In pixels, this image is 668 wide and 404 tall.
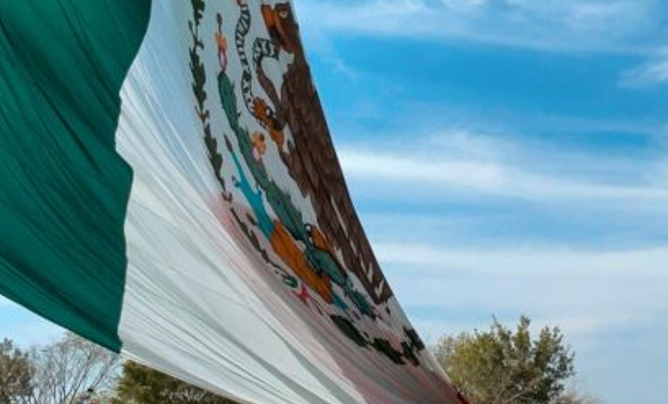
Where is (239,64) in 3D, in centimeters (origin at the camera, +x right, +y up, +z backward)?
(-132, 193, -1274)

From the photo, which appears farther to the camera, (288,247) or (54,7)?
(288,247)

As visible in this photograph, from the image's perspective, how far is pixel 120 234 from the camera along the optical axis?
41.8 ft

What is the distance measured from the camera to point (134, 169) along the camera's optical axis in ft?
39.8

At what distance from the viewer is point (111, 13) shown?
11.1m

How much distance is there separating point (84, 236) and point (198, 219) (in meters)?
1.55

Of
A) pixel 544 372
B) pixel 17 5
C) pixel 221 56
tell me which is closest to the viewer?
pixel 17 5

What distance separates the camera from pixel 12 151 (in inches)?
454

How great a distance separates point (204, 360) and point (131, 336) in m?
1.20

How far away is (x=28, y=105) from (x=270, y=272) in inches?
169

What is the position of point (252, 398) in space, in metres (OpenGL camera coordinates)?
(-1.34, -3.24, -14.96)

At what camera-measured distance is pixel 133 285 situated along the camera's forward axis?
13.4m

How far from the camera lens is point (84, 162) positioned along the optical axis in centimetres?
1176

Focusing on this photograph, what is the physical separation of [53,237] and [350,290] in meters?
4.74

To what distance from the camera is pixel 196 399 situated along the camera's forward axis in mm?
38760

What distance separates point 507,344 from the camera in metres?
41.1

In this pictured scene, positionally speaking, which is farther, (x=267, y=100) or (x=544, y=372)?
(x=544, y=372)

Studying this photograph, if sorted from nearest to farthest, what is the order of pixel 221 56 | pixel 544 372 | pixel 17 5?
pixel 17 5 < pixel 221 56 < pixel 544 372

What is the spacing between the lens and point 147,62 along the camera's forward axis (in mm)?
11612

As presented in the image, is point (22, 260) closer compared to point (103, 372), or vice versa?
point (22, 260)

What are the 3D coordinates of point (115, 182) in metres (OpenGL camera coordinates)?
(-2.89, 0.26, -12.14)

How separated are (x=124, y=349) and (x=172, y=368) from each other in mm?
790

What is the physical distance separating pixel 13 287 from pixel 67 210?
2.04 m
